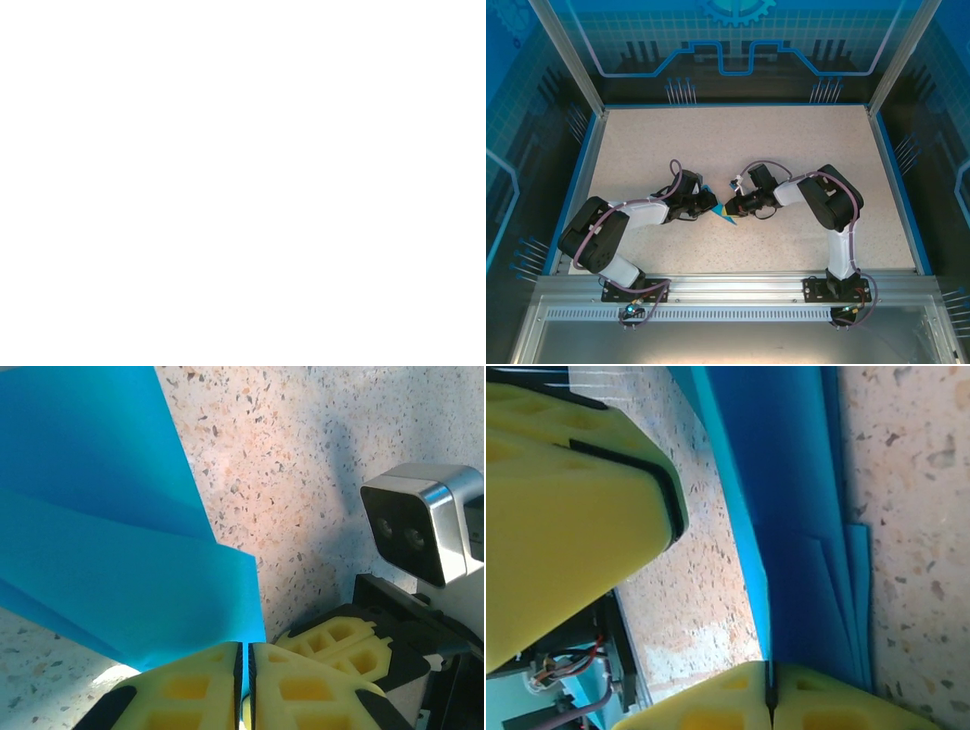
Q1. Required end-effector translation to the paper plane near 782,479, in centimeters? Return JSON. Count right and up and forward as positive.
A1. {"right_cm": 0.2, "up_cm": 4.2, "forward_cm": 1.5}

